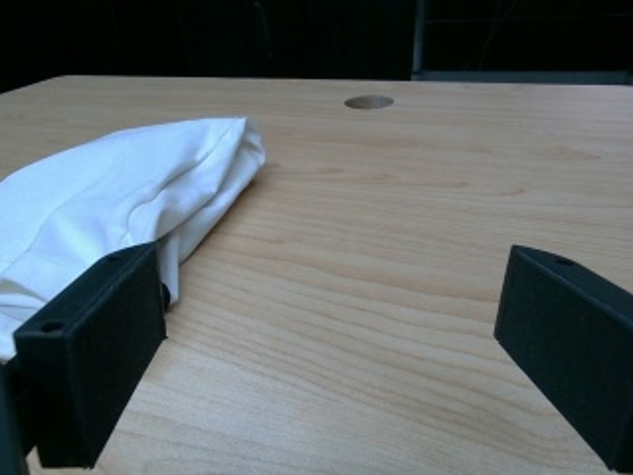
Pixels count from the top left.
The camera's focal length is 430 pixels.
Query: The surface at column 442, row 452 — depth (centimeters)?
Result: Its depth is about 13.3 cm.
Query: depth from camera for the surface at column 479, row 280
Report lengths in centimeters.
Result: Estimated at 20.0 cm.
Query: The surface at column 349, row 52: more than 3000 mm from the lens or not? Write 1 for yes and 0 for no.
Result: 0
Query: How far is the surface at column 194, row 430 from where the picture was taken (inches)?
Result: Around 5.6 in.
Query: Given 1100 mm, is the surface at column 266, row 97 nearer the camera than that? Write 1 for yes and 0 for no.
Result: 1
